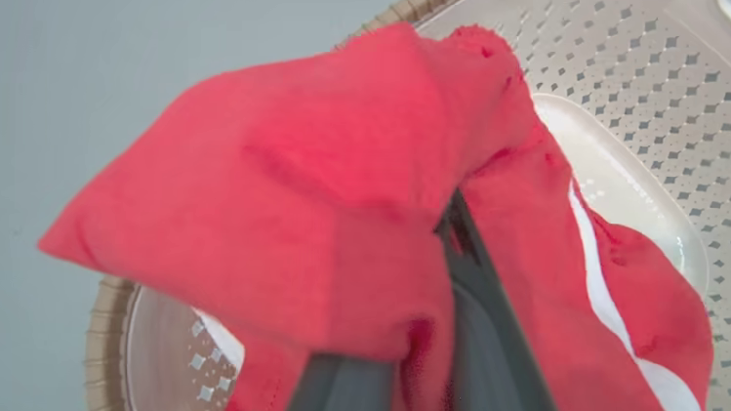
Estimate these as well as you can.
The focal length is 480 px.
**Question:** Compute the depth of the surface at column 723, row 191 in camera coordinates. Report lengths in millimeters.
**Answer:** 256 millimeters

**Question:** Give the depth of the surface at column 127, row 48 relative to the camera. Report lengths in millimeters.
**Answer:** 374 millimeters

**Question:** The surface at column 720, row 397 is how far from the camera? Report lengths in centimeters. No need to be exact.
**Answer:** 23 centimeters

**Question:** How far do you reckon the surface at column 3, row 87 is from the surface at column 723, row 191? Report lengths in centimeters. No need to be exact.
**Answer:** 51 centimeters

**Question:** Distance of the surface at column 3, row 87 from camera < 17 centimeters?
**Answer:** No

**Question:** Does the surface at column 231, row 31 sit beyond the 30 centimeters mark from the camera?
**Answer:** Yes

